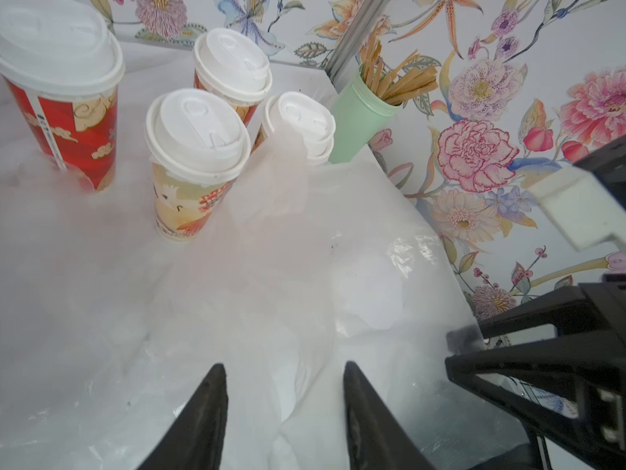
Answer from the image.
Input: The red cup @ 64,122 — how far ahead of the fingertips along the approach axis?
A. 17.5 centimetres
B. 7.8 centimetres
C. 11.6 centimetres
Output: A
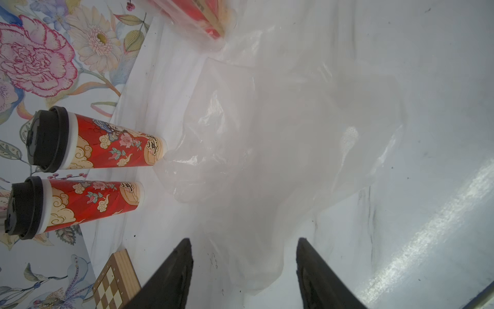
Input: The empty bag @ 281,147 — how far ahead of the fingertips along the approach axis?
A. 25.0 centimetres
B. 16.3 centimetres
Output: B
